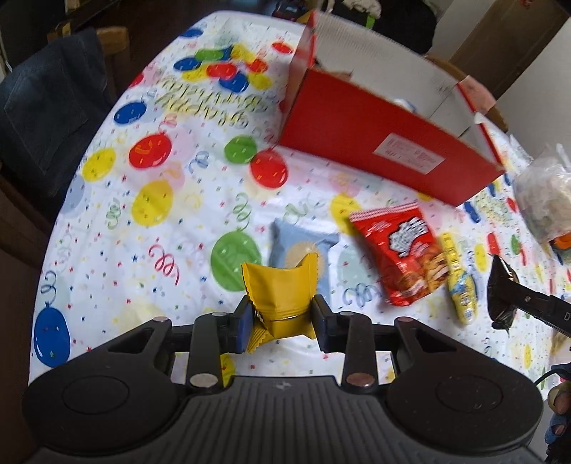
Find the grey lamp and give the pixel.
Grey lamp not found.
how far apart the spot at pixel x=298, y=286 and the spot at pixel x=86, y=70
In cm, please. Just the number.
50.7
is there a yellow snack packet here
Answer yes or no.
Yes.
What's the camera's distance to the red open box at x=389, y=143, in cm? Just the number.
25.7
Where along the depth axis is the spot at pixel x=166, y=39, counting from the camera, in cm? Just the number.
148.7
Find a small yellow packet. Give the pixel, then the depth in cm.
x=459, y=282, 27.6 cm
